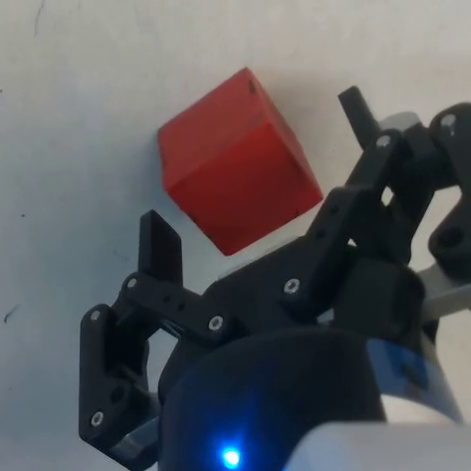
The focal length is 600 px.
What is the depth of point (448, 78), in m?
0.272
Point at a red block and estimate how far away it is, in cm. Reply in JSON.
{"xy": [237, 173], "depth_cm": 23.7}
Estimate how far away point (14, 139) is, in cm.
28.1
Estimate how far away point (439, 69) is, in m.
0.269
